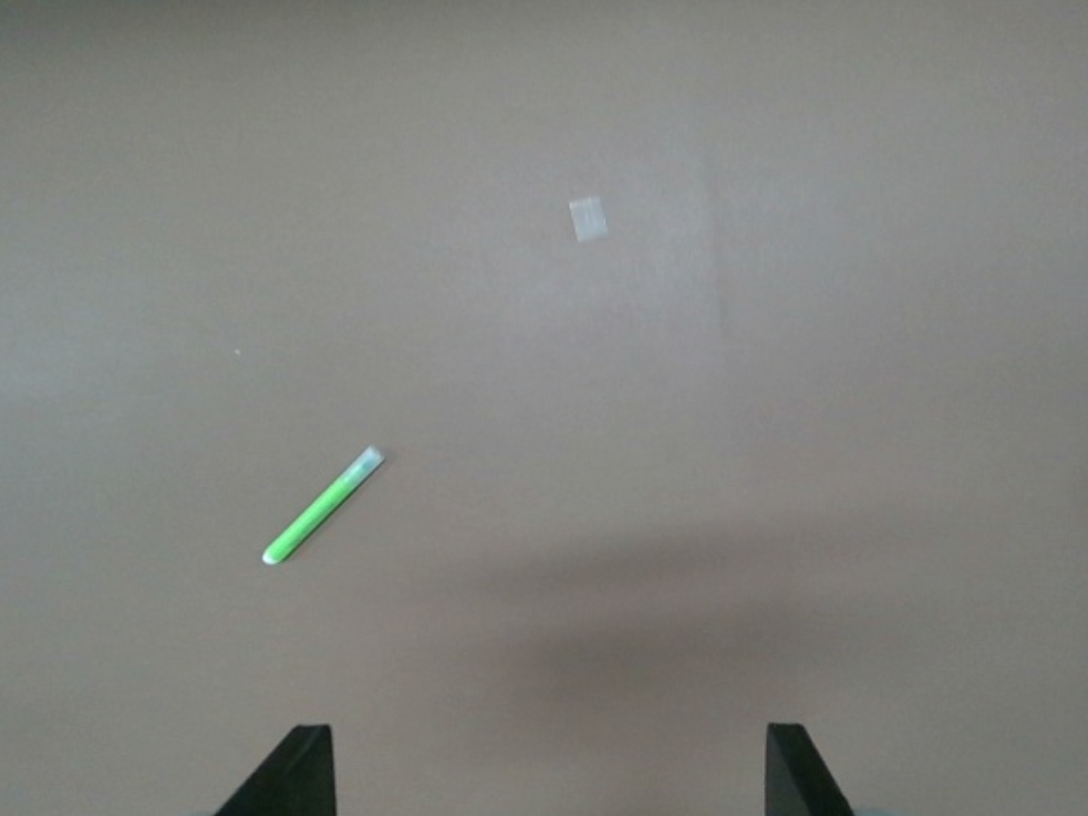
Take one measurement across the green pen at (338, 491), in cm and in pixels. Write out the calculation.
Actual size ≈ 13.6 cm
Edge pixels: (268, 562), (379, 451)
Size in the image = √((379 - 268)² + (562 - 451)²) = 157 px
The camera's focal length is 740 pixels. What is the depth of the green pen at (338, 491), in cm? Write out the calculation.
Distance = focal length · actual size / size in the image = 740 · 13.6 / 157 = 64.1 cm
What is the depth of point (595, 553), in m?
0.590
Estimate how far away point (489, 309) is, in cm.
57.3
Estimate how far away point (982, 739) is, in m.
0.582
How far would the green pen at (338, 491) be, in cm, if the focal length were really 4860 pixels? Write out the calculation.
Distance = focal length · actual size / size in the image = 4860 · 13.6 / 157 = 421.0 cm
